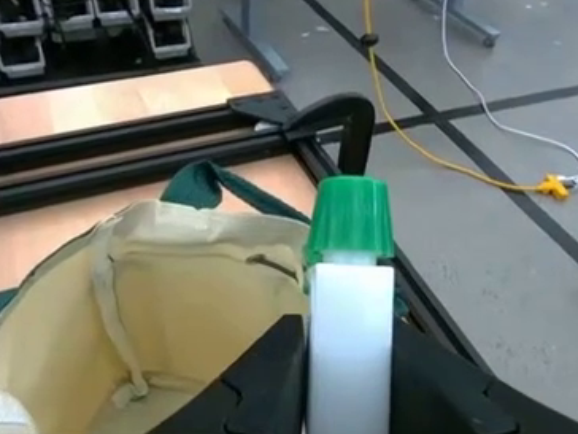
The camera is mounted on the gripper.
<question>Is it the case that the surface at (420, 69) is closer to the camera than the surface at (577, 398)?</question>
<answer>No.</answer>
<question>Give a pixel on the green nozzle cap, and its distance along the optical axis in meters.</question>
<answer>(346, 220), 0.1 metres</answer>
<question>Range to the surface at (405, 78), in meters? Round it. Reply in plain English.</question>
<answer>Depth: 2.4 metres.</answer>
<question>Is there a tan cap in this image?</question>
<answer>No.</answer>
